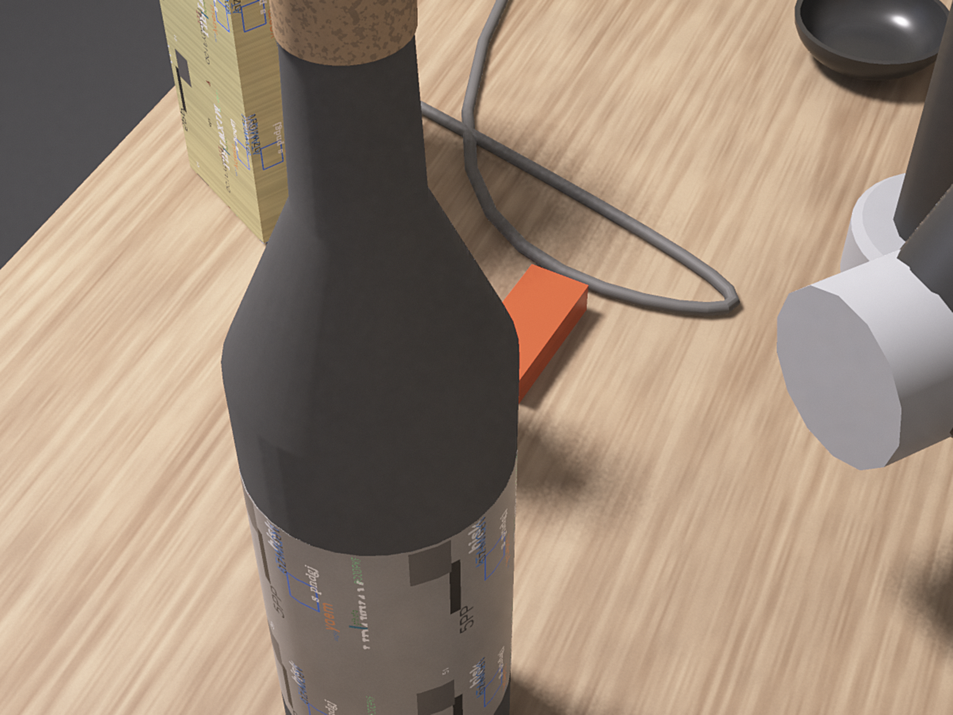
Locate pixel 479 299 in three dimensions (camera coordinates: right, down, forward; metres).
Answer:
(0.001, -0.014, 0.354)

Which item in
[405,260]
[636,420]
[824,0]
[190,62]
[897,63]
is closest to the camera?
[405,260]

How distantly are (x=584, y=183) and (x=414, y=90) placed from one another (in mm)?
404

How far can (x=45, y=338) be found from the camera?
0.636m

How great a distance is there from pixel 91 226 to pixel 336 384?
1.255 ft

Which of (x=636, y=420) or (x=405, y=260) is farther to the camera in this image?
(x=636, y=420)

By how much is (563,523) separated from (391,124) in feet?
0.946

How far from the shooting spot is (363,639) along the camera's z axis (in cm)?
40.2

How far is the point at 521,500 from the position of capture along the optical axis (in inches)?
22.64

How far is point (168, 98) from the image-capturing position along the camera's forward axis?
0.754 meters

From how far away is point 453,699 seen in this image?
436mm

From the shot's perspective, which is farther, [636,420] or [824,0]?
[824,0]

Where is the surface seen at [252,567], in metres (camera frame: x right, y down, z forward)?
(-0.085, 0.079, 0.553)

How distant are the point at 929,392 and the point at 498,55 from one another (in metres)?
0.394

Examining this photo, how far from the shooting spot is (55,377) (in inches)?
24.41

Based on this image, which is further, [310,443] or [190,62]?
[190,62]

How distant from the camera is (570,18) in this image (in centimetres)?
80.3

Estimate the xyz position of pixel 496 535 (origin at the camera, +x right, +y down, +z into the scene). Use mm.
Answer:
(5, 48, 398)

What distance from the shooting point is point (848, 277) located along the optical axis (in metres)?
0.466

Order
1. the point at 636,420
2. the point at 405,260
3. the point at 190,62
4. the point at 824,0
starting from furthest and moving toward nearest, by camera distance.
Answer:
the point at 824,0, the point at 190,62, the point at 636,420, the point at 405,260

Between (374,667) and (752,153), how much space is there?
1.305 ft

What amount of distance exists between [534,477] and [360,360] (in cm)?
25.5

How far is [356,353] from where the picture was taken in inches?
13.24
